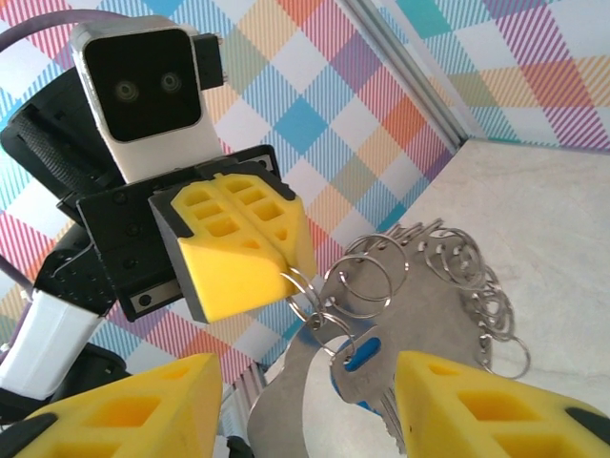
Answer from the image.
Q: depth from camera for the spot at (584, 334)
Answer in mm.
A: 446 mm
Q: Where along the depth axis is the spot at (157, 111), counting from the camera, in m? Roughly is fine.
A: 0.16 m
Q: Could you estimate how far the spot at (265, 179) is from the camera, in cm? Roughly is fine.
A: 16 cm
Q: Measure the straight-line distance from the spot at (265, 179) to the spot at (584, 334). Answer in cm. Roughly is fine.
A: 48 cm
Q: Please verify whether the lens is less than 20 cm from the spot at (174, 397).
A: yes
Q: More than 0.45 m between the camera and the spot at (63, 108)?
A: no
